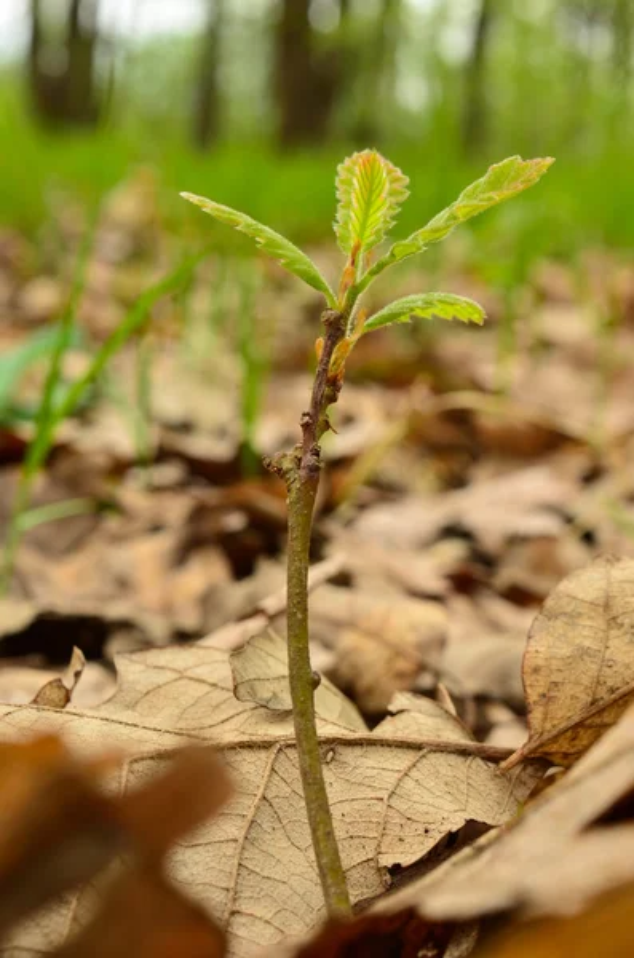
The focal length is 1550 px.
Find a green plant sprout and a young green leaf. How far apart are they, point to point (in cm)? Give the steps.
Green plant sprout: at (336, 342), depth ≈ 26.2 cm
Young green leaf: at (467, 208), depth ≈ 25.3 cm
Gap in the image plane ≈ 3.0 cm
Depth gap = 26.2 − 25.3 = 0.9 cm
Distance = √(gap in the image plane² + depth gap²) = √(3.0² + 0.9²) = 3.1 cm
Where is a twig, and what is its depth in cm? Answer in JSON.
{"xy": [296, 612], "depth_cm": 26.0}
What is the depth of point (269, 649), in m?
0.34
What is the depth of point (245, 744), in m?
0.31
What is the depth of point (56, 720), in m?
0.30
